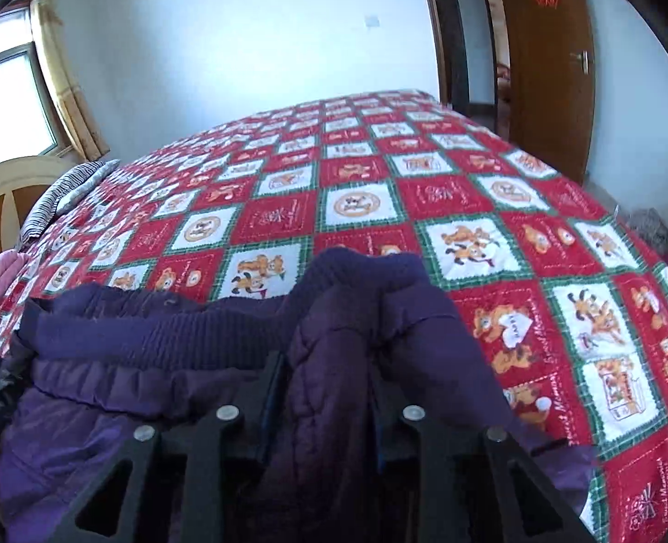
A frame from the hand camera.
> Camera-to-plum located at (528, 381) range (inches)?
I can't spot any plum.
> How far is the ribbed knit hem located at (181, 342) from where the picture was taken (inches)?
5.5 inches
